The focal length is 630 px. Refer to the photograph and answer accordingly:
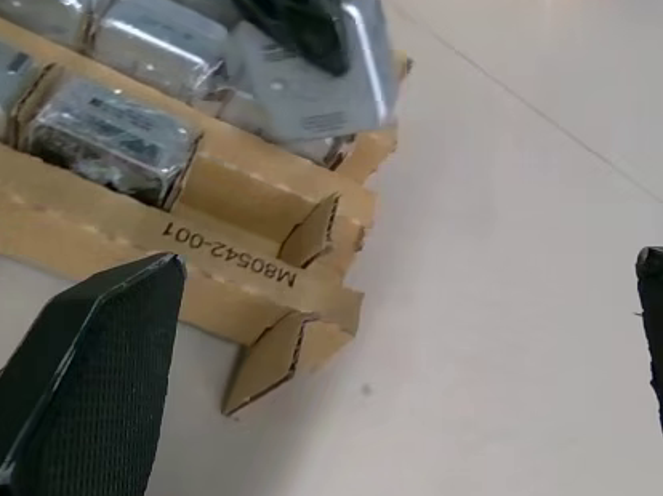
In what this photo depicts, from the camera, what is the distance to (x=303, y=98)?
20.1 cm

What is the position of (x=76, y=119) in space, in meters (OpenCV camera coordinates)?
(-0.076, -0.039, 0.189)

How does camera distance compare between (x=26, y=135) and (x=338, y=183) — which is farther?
(x=338, y=183)

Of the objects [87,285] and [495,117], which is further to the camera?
[495,117]

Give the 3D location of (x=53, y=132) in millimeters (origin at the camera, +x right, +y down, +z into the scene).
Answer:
(-81, -34, 186)

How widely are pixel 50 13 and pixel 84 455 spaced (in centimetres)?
18.7

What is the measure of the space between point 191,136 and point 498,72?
0.873 ft

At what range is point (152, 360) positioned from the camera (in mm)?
89

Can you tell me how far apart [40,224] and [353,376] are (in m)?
0.124

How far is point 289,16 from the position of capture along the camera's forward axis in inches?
6.76

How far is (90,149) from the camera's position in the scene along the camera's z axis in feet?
0.622

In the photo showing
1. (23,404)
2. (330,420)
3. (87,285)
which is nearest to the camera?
(23,404)

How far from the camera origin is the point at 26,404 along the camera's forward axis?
6.2cm

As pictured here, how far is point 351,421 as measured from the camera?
9.32 inches

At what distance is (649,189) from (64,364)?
422mm

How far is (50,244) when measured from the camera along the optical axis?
19.8cm

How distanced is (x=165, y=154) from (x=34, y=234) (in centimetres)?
4.7

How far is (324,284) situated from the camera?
210 mm

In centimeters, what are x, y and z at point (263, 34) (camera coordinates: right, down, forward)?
(-2.0, -6.4, 18.7)

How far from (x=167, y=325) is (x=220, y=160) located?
132 mm

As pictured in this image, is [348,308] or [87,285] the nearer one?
[87,285]

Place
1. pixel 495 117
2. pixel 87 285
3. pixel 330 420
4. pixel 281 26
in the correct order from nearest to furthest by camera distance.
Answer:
1. pixel 87 285
2. pixel 281 26
3. pixel 330 420
4. pixel 495 117

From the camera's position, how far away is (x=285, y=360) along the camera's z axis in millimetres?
185
